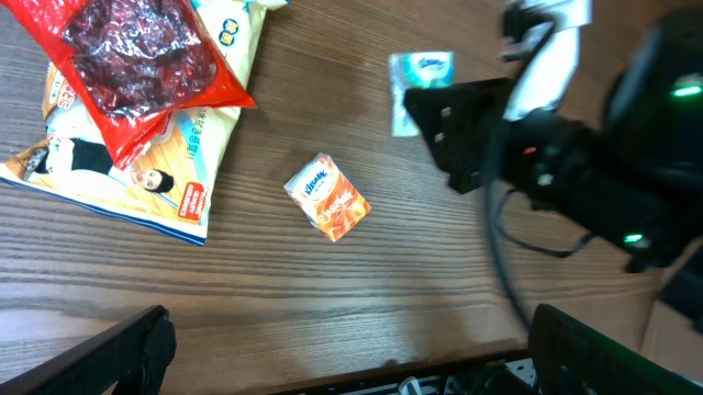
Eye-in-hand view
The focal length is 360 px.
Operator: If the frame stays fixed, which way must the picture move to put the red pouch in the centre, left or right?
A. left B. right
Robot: B
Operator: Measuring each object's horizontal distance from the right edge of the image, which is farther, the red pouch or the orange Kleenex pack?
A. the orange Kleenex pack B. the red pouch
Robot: B
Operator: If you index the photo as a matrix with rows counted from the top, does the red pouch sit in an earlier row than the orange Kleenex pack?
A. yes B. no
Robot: A
